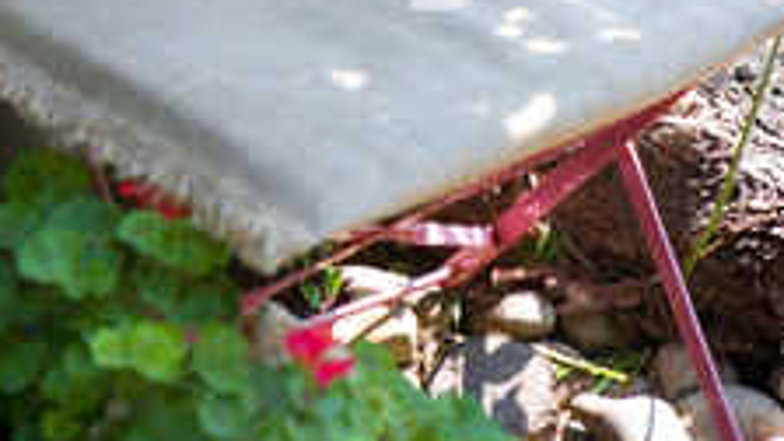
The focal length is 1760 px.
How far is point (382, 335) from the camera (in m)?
2.230
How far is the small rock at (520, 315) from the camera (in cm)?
231.6
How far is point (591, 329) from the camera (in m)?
2.322
